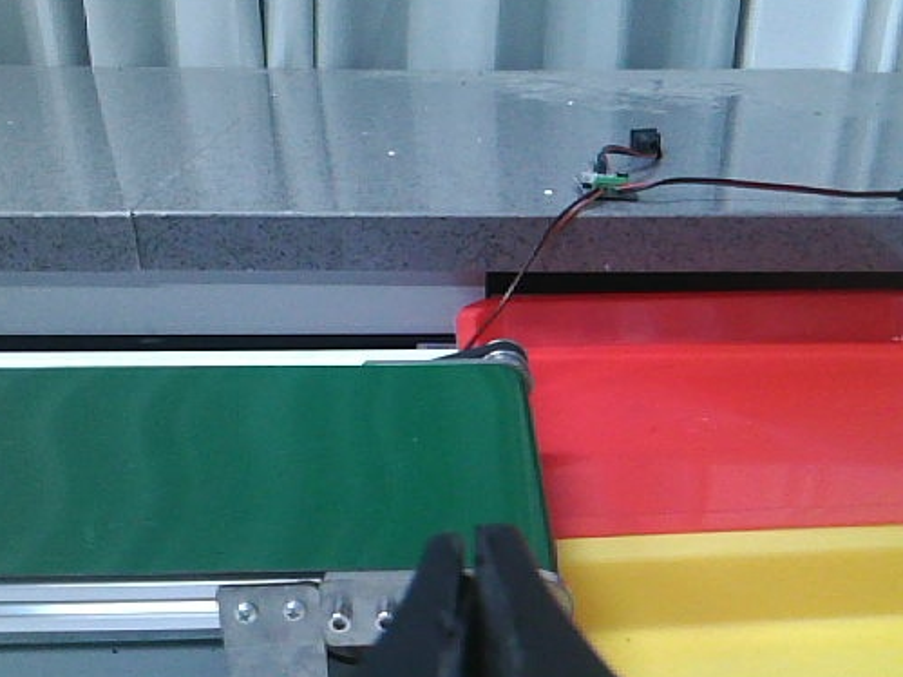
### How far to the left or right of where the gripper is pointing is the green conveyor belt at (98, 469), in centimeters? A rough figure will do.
Looks like 14 cm left.

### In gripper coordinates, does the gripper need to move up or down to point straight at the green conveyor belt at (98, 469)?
Shift down.

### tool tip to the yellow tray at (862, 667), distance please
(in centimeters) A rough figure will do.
approx 28 cm

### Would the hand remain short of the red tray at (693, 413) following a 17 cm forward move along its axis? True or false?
True

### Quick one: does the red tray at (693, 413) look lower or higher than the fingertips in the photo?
The red tray at (693, 413) is higher in the photo.

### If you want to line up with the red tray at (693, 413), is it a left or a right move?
Pretty sure it's right.

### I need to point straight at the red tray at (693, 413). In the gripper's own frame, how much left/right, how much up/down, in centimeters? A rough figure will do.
It's 13 cm right and 14 cm down in the gripper's frame.

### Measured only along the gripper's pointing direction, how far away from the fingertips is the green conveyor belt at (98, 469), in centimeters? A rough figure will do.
Approx. 21 cm.

